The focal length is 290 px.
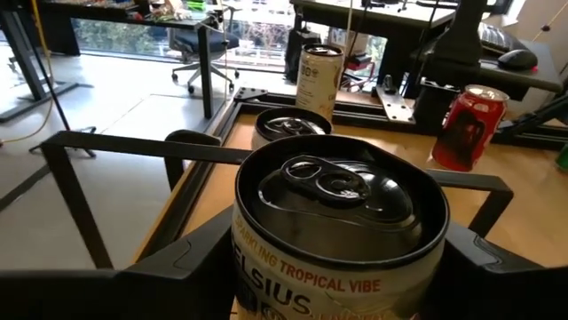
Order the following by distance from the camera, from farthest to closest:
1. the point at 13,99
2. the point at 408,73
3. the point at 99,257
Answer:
the point at 13,99
the point at 408,73
the point at 99,257

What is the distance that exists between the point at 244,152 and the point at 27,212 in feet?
5.789

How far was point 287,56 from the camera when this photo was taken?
3073 mm

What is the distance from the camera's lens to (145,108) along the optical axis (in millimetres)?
2345

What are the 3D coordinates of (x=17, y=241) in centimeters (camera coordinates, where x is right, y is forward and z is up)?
(-116.5, 123.1, -33.8)

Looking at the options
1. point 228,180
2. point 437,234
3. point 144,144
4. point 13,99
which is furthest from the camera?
point 13,99

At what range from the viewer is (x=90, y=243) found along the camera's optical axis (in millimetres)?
157

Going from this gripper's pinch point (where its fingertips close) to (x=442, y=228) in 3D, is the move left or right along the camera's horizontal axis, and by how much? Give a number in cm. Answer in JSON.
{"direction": "right", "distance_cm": 2.6}

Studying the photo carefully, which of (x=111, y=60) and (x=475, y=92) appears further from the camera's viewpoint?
(x=111, y=60)

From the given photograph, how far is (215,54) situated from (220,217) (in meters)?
2.741

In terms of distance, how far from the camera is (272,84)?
303.0 cm

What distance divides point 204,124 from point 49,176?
39.51 inches

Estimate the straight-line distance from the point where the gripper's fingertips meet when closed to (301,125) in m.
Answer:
0.101

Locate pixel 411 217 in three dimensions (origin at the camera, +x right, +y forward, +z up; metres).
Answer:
(0.031, 0.070, -0.013)

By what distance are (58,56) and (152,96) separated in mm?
1558

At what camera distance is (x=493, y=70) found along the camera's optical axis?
2.342 ft

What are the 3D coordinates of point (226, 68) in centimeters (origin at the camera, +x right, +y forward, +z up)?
(-63.1, 302.9, 100.3)

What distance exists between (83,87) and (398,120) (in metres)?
2.961

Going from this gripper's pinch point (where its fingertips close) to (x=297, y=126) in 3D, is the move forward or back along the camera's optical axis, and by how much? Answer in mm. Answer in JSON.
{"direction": "forward", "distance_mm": 89}

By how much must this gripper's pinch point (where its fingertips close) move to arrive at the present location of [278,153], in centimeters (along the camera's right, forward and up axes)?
(-1.3, -2.4, 2.2)

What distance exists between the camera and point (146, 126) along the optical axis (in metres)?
2.120

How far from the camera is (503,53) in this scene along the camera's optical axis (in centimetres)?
80.2

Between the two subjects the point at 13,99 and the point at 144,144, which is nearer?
the point at 144,144

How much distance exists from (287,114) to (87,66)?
3.606 meters

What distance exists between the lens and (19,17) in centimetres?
191.5

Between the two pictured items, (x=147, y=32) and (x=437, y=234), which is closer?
(x=437, y=234)

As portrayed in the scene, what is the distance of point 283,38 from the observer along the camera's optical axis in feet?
10.383
